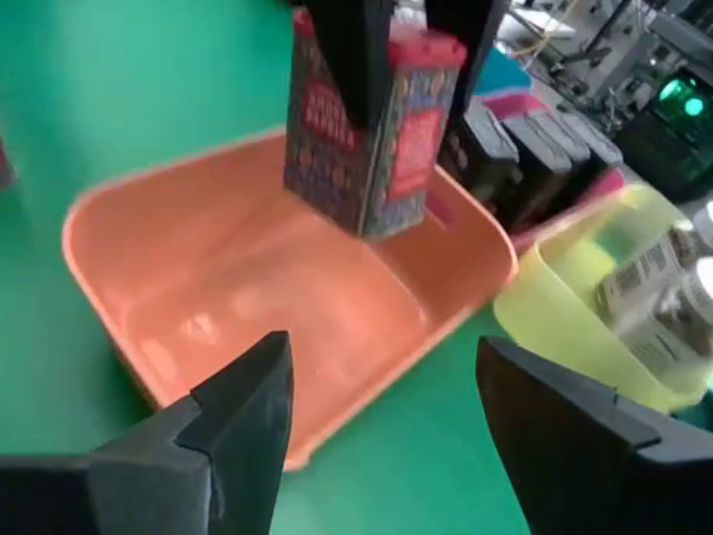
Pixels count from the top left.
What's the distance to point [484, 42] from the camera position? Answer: That's 19.5 cm.
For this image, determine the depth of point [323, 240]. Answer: Close to 33.7 cm.
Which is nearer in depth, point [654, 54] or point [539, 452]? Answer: Going with point [539, 452].
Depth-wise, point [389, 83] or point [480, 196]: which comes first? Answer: I'd say point [389, 83].
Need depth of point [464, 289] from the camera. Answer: Its depth is about 30.2 cm.
